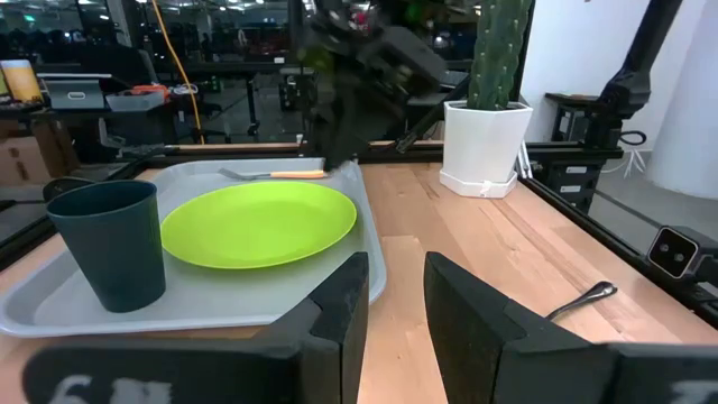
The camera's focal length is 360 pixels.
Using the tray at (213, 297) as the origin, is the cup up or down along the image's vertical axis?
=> up
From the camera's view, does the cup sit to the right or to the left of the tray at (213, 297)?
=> left
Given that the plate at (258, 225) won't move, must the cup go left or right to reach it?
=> right
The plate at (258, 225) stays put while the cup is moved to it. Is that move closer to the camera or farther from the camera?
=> farther
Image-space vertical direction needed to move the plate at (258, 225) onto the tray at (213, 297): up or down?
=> down
